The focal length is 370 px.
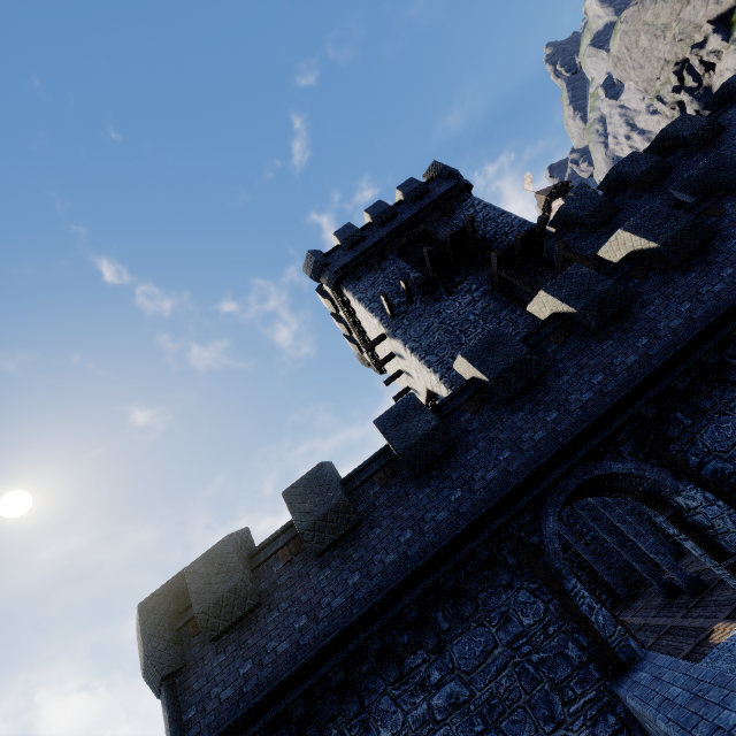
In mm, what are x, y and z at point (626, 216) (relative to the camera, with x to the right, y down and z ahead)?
(10447, -6119, 14891)

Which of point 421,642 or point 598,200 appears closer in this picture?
point 421,642

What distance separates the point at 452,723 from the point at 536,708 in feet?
5.17

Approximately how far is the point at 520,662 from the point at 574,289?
8761 mm

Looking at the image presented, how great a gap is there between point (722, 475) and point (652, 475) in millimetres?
1257

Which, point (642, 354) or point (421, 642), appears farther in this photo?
point (642, 354)

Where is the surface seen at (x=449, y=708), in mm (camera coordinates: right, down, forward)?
(1557, 6547, 7066)

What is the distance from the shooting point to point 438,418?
31.9 feet

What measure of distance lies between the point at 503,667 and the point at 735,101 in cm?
2401

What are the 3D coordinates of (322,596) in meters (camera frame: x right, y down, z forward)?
(-1.04, 5.20, 8.39)

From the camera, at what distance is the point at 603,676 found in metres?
6.64

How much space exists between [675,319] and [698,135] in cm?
1225

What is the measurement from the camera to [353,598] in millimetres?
8164

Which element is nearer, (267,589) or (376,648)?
(376,648)

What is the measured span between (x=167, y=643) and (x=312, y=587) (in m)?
3.74

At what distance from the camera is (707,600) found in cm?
1058

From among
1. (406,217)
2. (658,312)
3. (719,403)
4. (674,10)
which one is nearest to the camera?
(719,403)

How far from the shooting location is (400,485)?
916 cm

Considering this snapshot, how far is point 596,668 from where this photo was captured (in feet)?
22.1

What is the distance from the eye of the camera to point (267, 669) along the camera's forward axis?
26.1ft

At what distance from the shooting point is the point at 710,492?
7.46 m

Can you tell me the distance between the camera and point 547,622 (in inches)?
287

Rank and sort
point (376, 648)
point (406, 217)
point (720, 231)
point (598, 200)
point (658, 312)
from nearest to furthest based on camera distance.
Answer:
1. point (376, 648)
2. point (658, 312)
3. point (720, 231)
4. point (598, 200)
5. point (406, 217)
